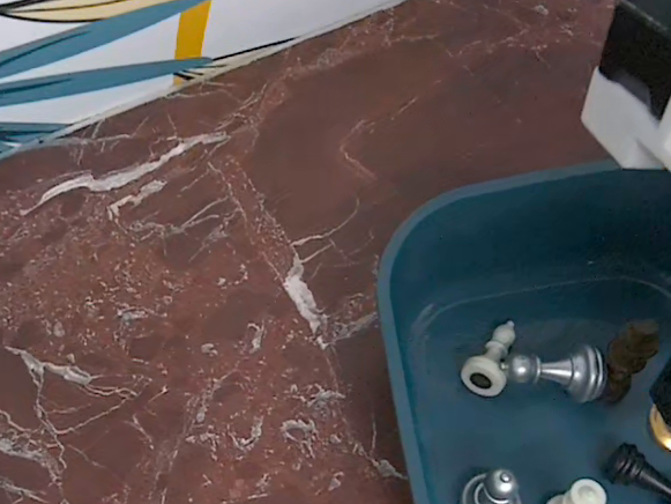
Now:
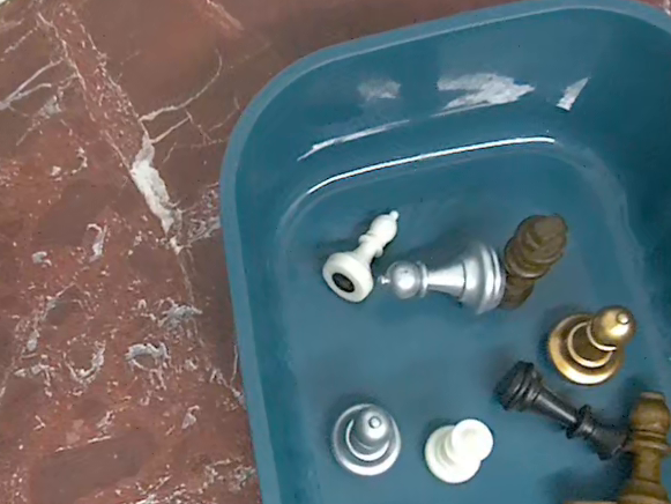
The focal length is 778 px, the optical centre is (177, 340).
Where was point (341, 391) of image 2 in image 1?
[470, 463]
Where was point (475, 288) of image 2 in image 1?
[580, 379]
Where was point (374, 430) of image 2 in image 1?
[498, 496]
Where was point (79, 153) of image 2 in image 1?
[240, 268]
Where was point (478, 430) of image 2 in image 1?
[591, 491]
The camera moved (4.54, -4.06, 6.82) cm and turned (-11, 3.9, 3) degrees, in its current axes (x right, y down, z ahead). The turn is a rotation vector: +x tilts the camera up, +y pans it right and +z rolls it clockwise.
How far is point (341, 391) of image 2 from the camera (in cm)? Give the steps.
Same point in image 1: (470, 463)
Lens distortion: small, but non-square pixels can throw off triangulation
Estimated depth: about 29.6 cm
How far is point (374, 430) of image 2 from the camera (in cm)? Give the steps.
Same point in image 1: (498, 496)
Lens distortion: small, but non-square pixels can throw off triangulation
Estimated depth: about 28.1 cm
